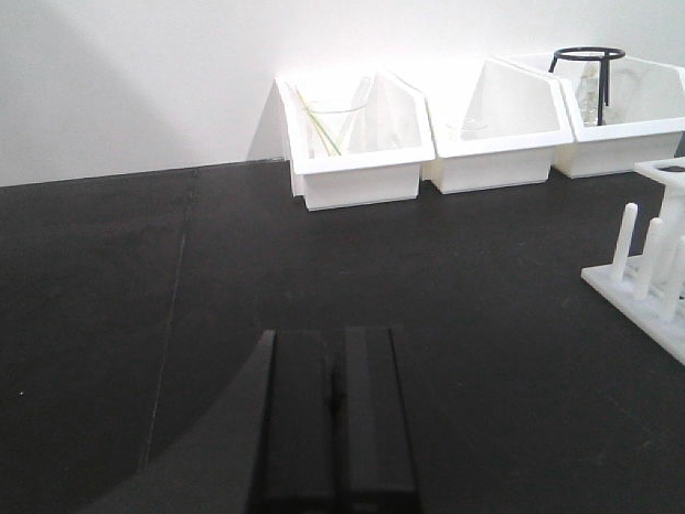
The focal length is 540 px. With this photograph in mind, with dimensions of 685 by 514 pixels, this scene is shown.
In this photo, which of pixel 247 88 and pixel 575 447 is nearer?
pixel 575 447

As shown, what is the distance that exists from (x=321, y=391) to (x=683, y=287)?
378 mm

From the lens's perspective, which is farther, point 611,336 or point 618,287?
point 618,287

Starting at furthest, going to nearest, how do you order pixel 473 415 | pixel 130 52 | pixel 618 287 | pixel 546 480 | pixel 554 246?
pixel 130 52, pixel 554 246, pixel 618 287, pixel 473 415, pixel 546 480

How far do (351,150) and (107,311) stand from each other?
434 mm

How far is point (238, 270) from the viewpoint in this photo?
1.657ft

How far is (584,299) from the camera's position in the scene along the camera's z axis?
1.433 feet

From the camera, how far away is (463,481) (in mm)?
73

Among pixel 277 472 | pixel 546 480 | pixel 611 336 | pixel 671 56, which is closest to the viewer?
pixel 277 472

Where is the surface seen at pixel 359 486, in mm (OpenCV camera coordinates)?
(2, 30, 73)

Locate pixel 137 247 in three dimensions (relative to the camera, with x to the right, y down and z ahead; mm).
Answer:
(-213, -10, 558)

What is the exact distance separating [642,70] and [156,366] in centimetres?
67.9

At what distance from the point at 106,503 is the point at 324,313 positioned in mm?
374

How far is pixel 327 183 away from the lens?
0.592 meters

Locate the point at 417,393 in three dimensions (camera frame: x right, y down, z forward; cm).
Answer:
(1.3, 2.3, 9.3)

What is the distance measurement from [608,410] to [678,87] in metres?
0.484

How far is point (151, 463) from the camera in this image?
0.317 meters

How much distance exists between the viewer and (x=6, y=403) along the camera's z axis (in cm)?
36.6

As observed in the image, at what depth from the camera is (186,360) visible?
0.396 m

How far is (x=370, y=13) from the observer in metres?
0.719

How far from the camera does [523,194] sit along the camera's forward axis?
0.620 metres

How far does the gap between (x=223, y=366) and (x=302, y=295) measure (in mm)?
102

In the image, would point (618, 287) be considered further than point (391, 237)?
No
